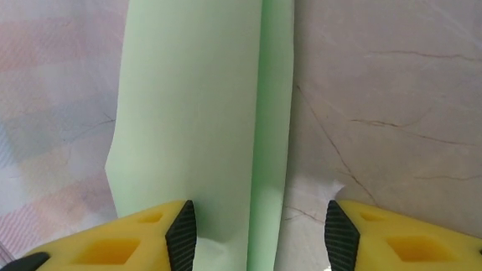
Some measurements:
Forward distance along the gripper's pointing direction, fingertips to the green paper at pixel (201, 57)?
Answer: 26 millimeters.
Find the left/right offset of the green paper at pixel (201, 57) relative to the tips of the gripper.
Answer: Left: 18 millimeters.
